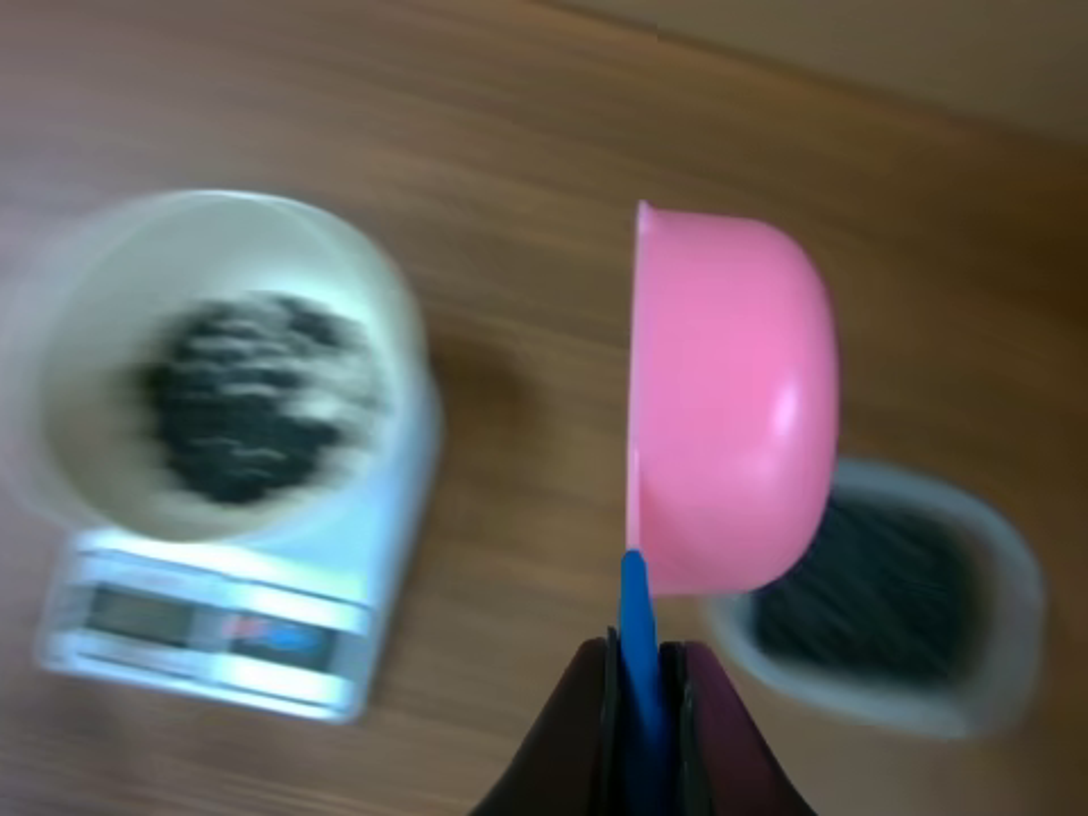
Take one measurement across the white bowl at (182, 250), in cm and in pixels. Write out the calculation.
True span ≈ 16.5 cm
Edges: (201, 191), (201, 540)
Span in the image = 540 - 191 = 349 px
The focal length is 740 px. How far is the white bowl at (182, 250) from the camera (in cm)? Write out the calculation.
Distance = focal length * true span / span in the image = 740 * 16.5 / 349 = 35.0 cm
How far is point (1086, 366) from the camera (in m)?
0.500
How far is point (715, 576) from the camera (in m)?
0.119
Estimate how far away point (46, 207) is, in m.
0.438
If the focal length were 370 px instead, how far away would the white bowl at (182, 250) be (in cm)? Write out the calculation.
Distance = focal length * true span / span in the image = 370 * 16.5 / 349 = 17.5 cm
